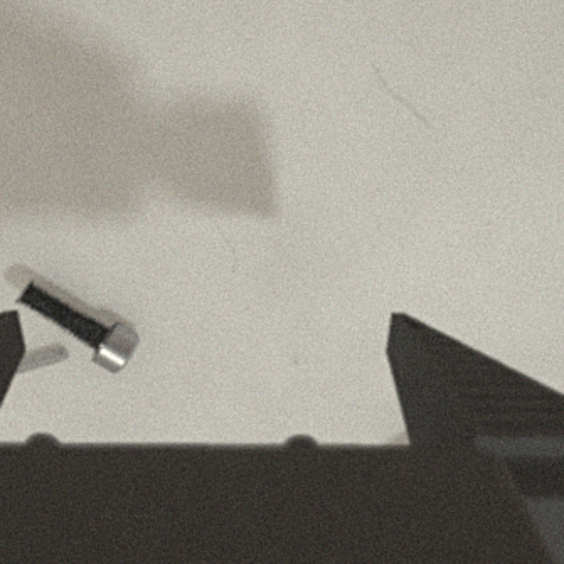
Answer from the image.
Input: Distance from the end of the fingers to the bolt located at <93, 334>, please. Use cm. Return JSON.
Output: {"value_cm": 6.5}
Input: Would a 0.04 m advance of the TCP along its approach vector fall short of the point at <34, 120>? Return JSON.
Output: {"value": true}
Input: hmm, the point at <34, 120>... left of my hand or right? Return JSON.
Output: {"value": "left"}
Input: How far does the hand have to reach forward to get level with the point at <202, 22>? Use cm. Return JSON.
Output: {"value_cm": 5.1}
